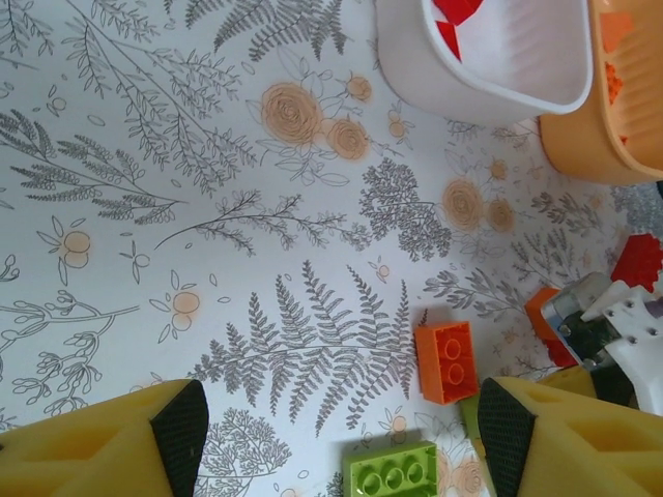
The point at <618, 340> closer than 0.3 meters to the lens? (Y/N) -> Y
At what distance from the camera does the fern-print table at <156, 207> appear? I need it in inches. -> approximately 8.2 inches
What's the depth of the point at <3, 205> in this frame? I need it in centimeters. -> approximately 17.8 centimeters
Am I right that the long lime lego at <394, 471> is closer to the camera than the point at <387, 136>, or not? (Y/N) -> Y
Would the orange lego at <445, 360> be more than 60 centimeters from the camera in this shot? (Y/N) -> N
